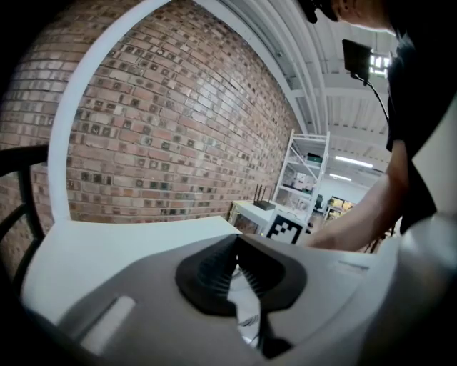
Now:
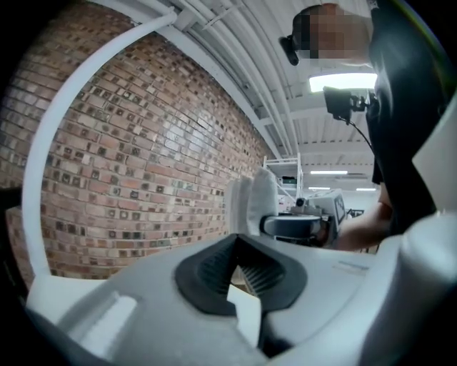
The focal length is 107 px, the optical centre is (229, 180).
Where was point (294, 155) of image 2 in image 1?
[322, 134]
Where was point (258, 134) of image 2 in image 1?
[288, 105]
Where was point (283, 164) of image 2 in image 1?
[309, 140]
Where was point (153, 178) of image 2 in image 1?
[184, 131]
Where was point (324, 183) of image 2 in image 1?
[347, 173]
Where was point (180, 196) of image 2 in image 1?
[208, 153]
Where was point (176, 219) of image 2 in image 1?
[203, 175]
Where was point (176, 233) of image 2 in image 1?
[201, 188]
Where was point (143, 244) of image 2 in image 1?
[169, 196]
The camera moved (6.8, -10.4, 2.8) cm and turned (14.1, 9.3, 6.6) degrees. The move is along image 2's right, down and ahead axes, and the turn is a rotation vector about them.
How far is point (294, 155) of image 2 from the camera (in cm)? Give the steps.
Same point in image 1: (322, 134)
Lens distortion: too large to triangulate
Estimated depth: about 283.3 cm
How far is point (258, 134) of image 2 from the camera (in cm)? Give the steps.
Same point in image 1: (288, 105)
Lens distortion: too large to triangulate
Estimated depth: about 179.4 cm
